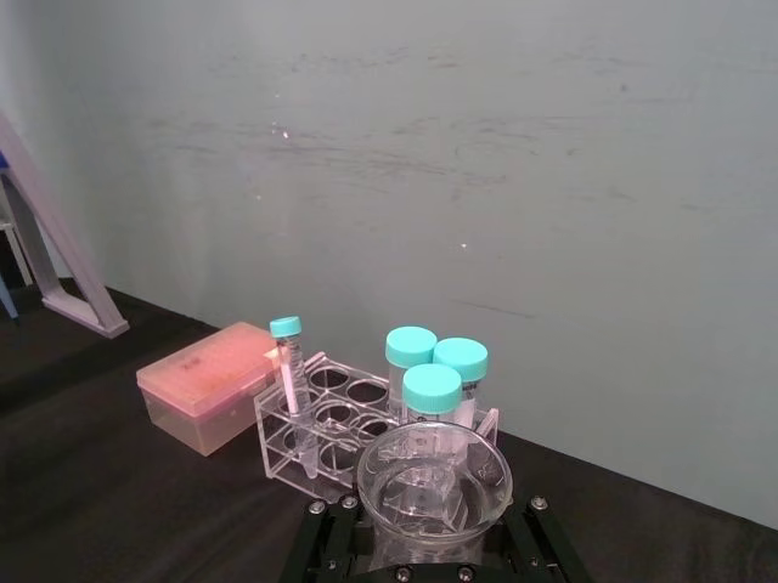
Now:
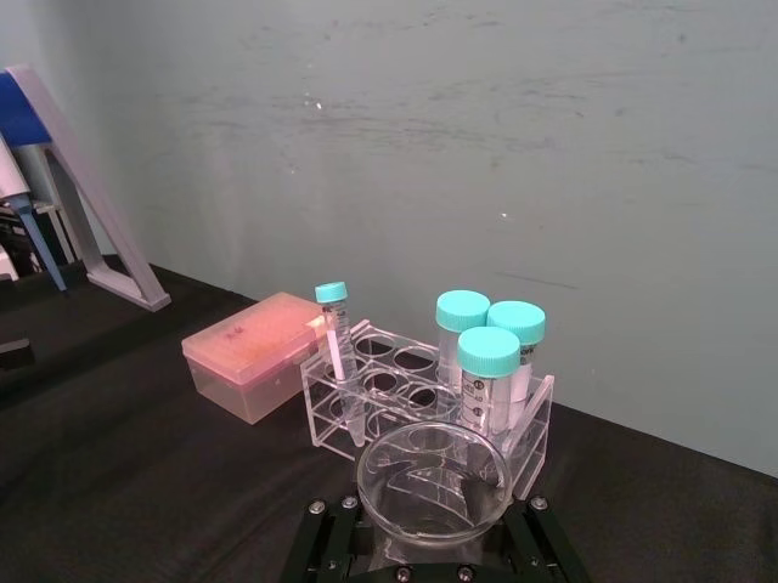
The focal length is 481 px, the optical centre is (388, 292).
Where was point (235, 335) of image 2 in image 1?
[191, 366]
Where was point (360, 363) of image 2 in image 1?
[313, 396]
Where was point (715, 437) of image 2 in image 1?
[663, 462]
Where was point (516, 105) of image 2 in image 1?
[474, 141]
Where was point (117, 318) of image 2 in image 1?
[72, 345]
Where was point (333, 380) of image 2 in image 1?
[286, 413]
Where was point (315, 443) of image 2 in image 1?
[268, 475]
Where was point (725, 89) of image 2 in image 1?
[662, 136]
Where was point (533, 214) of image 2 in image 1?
[491, 245]
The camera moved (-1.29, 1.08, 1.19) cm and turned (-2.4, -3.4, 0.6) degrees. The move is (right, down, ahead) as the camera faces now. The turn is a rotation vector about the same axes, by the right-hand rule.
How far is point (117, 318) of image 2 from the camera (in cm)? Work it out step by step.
In image 1: (72, 345)
Lens distortion: small
With the camera's turn undone = (72, 345) rotated by (2.4, 3.4, -0.6) degrees = (113, 326)
Disparity in y = 326 - 318 = 8 px, too small to triangulate
Estimated depth ≈ 57.5 cm
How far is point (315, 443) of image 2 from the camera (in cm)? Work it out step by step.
In image 1: (268, 475)
Lens distortion: small
With the camera's turn undone = (268, 475) rotated by (2.4, 3.4, -0.6) degrees = (301, 451)
Disparity in x = 301 - 315 = -14 px
Pixels from centre = 301 - 388 = -87 px
Depth = (focal length × move right - pixels from centre × move ahead) / disparity = (481 × (-1.29) - (-87) × 1.19) / (-14) = (-620.49 - (-103.53)) / (-14) = -516.96 / (-14) = 36.9 cm
